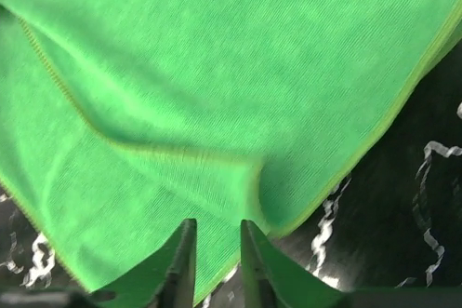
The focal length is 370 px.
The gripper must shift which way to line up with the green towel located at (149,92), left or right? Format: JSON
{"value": "left"}

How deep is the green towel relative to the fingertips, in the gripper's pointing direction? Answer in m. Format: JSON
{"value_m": 0.109}

